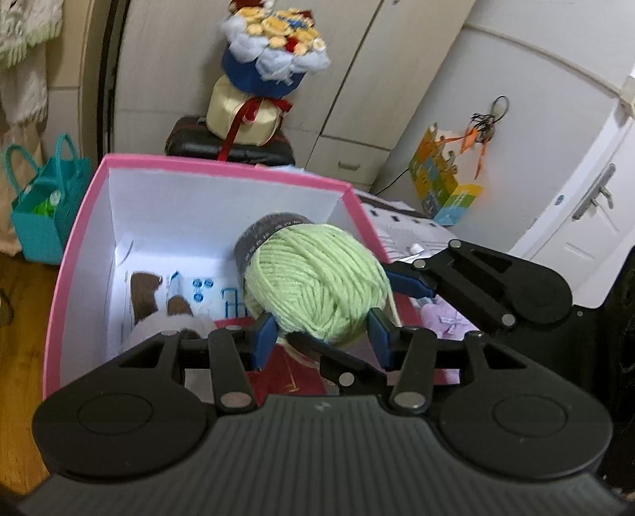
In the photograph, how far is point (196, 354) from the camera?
0.280ft

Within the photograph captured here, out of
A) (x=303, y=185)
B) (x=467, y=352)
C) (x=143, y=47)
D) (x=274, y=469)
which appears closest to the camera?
(x=274, y=469)

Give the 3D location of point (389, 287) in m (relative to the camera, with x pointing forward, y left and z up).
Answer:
(0.162, -0.039, -0.024)

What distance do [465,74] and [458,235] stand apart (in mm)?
596

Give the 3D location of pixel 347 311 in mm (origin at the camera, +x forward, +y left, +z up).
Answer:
(144, -14, -33)

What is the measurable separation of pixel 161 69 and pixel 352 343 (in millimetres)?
877

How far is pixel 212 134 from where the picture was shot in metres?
0.705

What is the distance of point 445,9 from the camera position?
72.6cm

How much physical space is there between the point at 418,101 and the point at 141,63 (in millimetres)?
985

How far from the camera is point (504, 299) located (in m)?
0.134

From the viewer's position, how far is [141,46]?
564 mm

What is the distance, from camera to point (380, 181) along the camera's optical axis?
129.8 cm

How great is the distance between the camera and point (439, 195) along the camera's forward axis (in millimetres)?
826

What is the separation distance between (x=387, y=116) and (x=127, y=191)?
1.047 m

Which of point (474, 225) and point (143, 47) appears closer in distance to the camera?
point (143, 47)

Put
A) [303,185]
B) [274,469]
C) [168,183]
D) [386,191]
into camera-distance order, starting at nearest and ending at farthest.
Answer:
[274,469]
[168,183]
[303,185]
[386,191]

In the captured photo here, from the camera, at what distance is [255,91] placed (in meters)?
0.599

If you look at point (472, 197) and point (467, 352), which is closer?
point (467, 352)

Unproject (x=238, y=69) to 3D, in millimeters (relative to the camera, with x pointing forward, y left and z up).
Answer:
(541, 176, 379)

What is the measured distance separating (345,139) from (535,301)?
1042 millimetres

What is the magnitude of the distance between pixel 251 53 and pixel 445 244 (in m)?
0.530

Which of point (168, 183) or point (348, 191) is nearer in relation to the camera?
point (168, 183)

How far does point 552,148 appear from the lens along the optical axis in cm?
58.2
